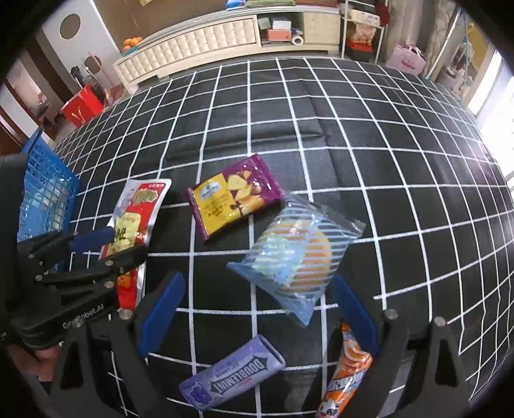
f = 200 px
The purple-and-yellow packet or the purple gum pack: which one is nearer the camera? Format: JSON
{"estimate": "purple gum pack"}

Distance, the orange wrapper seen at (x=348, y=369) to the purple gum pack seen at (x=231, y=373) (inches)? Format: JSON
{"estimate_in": 3.0}

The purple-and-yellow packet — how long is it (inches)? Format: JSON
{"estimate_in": 3.0}

